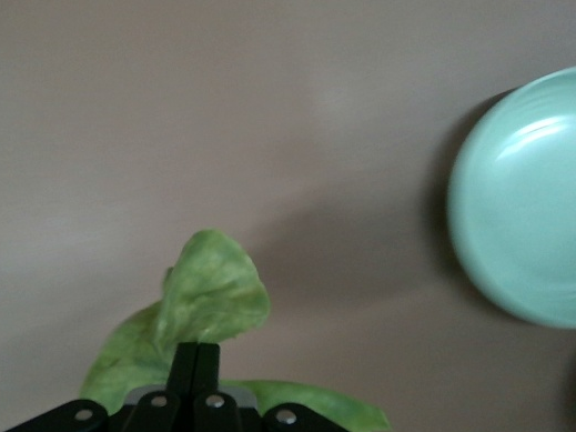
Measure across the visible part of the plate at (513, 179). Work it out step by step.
Actual size ~ 17.1 cm
Edge pixels: (511, 93), (511, 312)
Size in pixels = 312 - 93 = 219 px
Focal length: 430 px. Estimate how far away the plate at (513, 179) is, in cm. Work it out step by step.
Depth = focal length * actual size / size in pixels = 430 * 17.1 / 219 = 33.6 cm
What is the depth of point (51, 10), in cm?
35.5
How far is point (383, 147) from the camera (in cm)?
35.3
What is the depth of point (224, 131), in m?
0.357
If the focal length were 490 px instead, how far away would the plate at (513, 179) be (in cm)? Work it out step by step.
Depth = focal length * actual size / size in pixels = 490 * 17.1 / 219 = 38.3 cm
